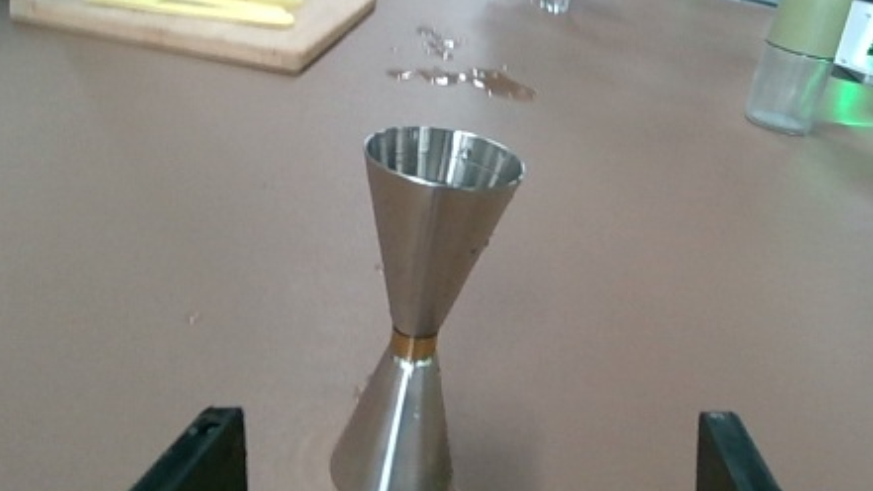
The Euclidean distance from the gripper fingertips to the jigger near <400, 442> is 9.3 cm.
